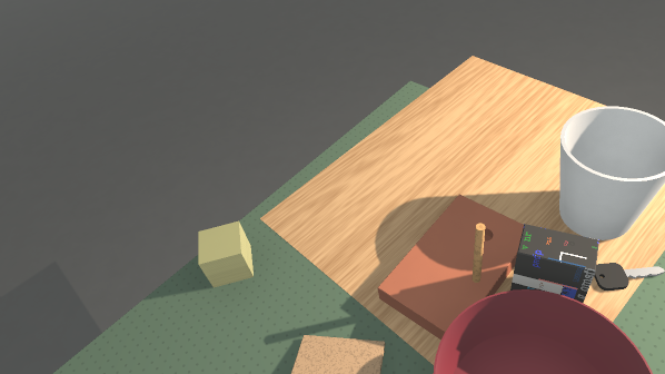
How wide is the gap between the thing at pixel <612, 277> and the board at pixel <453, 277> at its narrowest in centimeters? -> 5.3 centimetres
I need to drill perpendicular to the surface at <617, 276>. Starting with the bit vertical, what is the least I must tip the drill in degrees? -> 0 degrees
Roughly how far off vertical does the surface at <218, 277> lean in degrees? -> 0 degrees
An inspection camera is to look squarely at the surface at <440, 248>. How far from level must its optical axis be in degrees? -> 90 degrees
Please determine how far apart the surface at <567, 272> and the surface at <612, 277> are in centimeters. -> 8.5 centimetres
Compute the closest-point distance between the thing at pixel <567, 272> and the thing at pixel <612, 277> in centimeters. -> 1.7 centimetres
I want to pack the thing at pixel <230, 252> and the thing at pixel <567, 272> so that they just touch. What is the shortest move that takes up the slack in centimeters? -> 22.5 centimetres
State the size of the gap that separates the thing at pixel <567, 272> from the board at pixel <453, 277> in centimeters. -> 0.5 centimetres
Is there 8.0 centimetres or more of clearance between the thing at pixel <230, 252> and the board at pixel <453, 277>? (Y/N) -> Y
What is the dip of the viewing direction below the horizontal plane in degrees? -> 46 degrees
